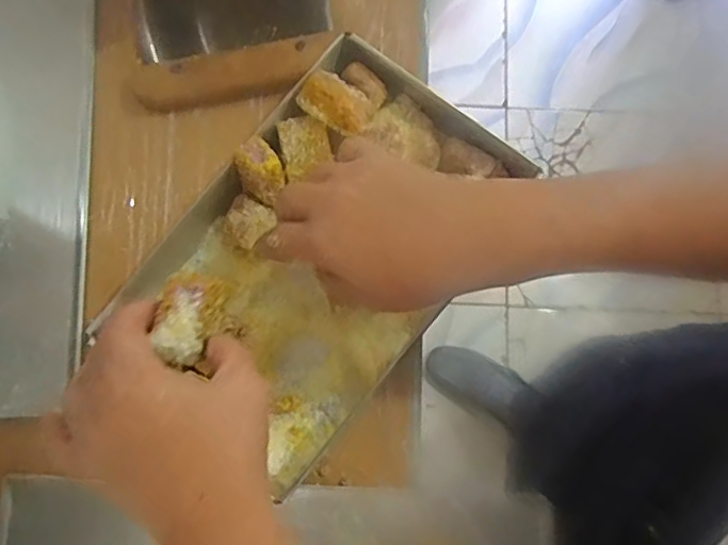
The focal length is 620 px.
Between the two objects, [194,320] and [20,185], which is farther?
[20,185]

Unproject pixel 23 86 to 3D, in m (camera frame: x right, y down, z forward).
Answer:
(-0.258, -0.141, 0.466)

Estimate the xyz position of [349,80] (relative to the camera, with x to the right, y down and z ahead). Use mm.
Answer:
(-10, -130, 421)

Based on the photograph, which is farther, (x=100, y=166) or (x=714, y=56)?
(x=714, y=56)

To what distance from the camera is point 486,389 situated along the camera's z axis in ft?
3.802

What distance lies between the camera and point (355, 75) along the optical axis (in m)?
0.420

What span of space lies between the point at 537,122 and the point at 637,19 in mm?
359

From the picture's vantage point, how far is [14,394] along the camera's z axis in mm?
416

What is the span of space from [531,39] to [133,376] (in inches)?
52.31

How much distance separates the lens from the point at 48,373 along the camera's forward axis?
0.417 metres

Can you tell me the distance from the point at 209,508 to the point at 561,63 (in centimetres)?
137.5

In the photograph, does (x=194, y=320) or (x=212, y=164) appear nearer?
(x=194, y=320)

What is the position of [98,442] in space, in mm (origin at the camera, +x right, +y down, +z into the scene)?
(-114, 73, 264)

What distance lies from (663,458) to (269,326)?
250 mm

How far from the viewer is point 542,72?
1.395 metres

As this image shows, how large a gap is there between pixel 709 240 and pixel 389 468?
0.238m

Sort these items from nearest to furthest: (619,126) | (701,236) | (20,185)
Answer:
1. (701,236)
2. (20,185)
3. (619,126)

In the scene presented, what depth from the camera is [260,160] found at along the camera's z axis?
1.264 feet

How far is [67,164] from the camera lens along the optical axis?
0.456 m

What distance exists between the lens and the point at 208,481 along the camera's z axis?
25.1cm

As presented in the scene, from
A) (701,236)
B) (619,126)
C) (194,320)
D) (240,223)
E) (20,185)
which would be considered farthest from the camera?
(619,126)

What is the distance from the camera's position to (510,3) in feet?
4.568

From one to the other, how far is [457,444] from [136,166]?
89.5 cm
